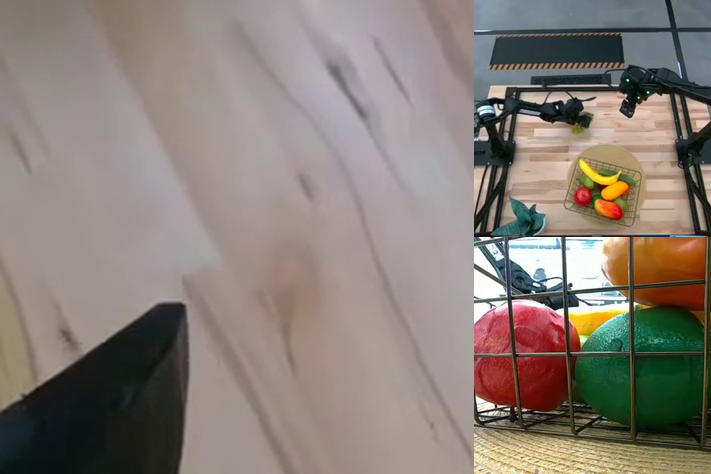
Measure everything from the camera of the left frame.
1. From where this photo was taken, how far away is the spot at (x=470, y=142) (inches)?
12.8 inches
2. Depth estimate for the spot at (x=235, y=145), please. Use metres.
0.332 metres
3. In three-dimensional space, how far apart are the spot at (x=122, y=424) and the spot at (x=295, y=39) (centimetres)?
27.8 centimetres
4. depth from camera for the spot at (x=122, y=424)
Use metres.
0.075 metres
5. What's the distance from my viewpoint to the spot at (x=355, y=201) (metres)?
0.328 metres
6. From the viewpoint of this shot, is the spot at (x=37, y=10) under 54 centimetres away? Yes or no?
yes
